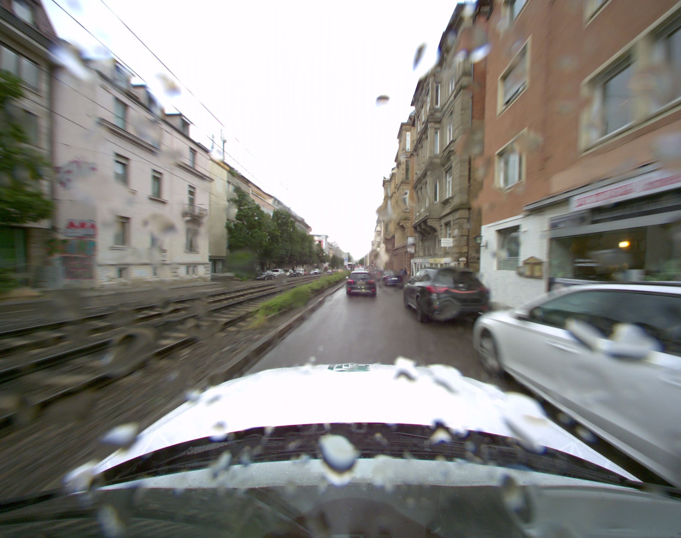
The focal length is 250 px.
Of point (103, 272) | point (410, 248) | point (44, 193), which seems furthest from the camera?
point (410, 248)

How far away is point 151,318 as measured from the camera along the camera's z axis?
7.51 metres

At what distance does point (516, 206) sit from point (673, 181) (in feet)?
16.8

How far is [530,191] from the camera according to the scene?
880cm

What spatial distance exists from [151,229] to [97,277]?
6120mm

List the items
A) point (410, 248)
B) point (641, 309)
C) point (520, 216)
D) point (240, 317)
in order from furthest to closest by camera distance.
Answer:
point (410, 248) → point (520, 216) → point (240, 317) → point (641, 309)

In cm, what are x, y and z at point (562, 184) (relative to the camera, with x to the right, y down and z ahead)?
(631, -237, 739)

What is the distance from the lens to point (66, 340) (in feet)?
16.9

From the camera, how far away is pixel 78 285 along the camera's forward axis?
1673cm

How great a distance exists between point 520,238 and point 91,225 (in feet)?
79.0

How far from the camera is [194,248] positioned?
87.0 feet

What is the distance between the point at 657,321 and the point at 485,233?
11.1 m

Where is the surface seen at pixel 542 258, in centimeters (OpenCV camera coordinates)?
(622, -29, 802)

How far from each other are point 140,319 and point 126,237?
627 inches

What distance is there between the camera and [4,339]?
4.90 meters

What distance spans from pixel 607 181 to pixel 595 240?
5.50 m

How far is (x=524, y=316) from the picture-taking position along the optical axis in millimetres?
2972

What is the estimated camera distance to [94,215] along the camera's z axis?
54.4ft

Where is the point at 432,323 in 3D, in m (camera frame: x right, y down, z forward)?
(2.30, 1.46, 6.74)

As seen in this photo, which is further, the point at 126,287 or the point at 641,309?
the point at 126,287

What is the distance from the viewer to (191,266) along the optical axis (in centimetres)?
2576

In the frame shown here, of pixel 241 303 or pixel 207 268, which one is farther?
pixel 207 268

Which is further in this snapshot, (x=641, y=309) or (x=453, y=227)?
(x=453, y=227)
